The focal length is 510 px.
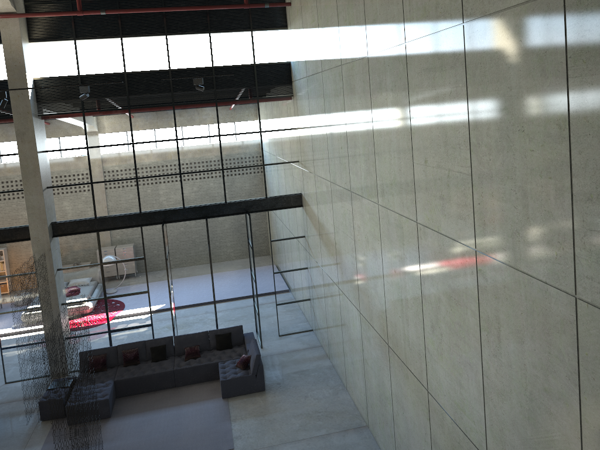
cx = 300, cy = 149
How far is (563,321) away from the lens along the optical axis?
160 inches

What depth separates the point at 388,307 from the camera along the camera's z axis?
316 inches

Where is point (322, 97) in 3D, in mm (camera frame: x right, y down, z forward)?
(469, -1089, 10700)

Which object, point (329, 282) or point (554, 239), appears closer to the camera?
point (554, 239)

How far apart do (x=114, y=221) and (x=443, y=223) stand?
31.1ft

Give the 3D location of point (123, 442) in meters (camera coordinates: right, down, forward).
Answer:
(-3.40, 5.65, 9.92)

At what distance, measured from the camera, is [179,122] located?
13.1 meters

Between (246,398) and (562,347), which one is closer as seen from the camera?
(562,347)

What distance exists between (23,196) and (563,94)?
12.3 metres

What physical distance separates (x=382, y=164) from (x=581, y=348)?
408cm

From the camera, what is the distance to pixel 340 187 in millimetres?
10052

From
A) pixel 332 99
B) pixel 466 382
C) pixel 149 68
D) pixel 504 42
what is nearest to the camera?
pixel 504 42

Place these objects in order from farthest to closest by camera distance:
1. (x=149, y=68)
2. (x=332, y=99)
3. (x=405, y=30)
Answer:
1. (x=149, y=68)
2. (x=332, y=99)
3. (x=405, y=30)

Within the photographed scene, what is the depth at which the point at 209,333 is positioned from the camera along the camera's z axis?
1268cm

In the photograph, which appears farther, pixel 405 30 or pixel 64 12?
pixel 64 12

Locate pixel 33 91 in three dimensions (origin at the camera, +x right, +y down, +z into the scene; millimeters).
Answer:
(-6349, -1387, 12259)

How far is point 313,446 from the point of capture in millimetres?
9379

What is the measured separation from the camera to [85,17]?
493 inches

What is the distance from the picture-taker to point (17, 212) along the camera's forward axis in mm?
12469

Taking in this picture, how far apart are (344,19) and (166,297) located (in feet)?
41.1

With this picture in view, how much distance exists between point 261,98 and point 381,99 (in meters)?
6.47

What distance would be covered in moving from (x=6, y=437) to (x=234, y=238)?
11.8 metres

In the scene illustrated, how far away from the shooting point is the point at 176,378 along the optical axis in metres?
11.8
